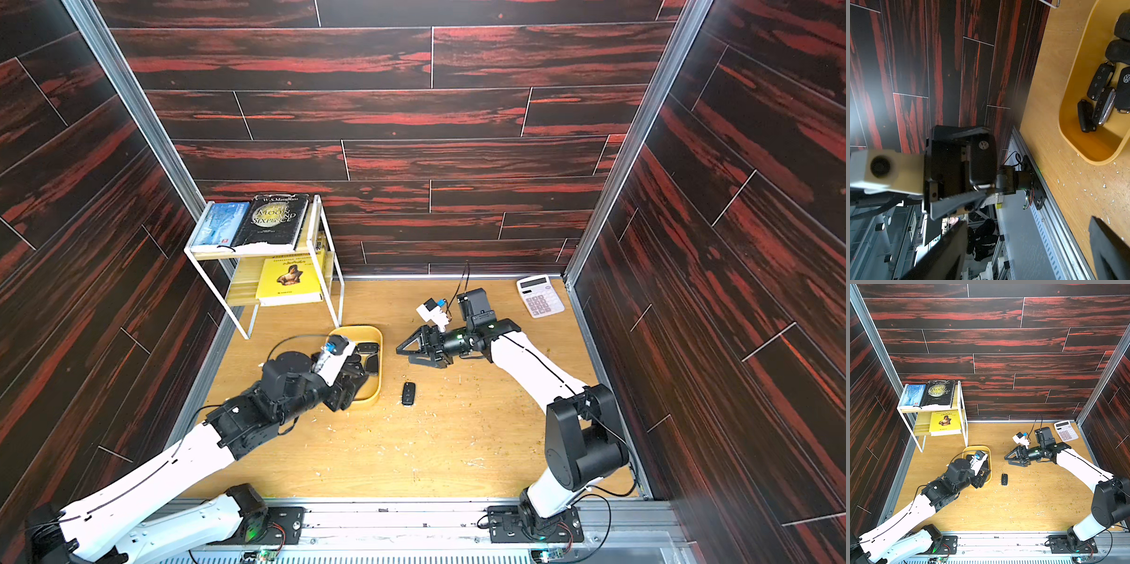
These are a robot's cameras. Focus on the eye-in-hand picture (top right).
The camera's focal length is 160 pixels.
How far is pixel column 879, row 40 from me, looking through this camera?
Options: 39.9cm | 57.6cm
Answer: 57.6cm
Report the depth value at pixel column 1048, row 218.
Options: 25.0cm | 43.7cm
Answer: 43.7cm
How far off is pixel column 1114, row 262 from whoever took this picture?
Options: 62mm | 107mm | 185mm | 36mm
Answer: 62mm
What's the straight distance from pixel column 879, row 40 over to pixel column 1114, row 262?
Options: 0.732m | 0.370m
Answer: 0.732m
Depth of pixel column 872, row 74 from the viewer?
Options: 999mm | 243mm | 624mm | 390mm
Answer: 624mm
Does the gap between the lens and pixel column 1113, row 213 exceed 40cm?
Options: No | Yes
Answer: No
